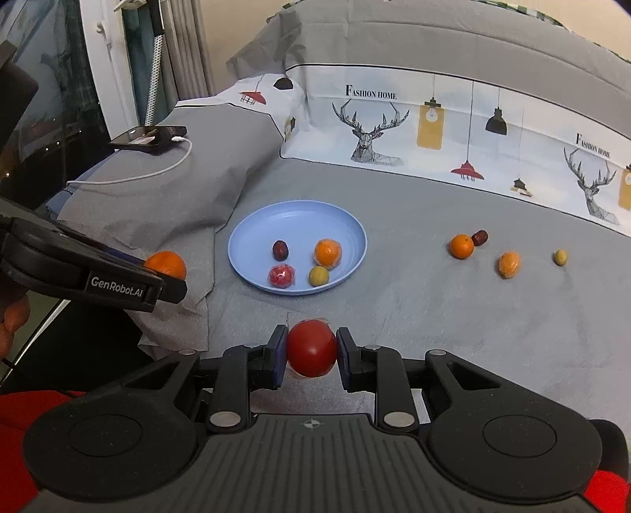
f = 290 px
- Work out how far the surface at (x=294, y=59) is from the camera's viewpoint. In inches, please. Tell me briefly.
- Looking through the camera, the surface at (x=294, y=59) is about 25.3 inches away.
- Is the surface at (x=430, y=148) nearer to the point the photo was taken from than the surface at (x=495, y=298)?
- no
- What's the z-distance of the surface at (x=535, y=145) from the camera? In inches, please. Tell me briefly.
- Measured from the camera, the surface at (x=535, y=145) is 20.4 inches away.
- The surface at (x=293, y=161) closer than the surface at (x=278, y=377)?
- no
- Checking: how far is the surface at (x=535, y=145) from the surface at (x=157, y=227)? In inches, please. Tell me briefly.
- distance from the surface at (x=535, y=145) to the surface at (x=157, y=227) is roughly 31.3 inches
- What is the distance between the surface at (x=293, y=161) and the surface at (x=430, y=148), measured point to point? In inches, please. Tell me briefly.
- The surface at (x=430, y=148) lies at a distance from the surface at (x=293, y=161) of about 12.7 inches.
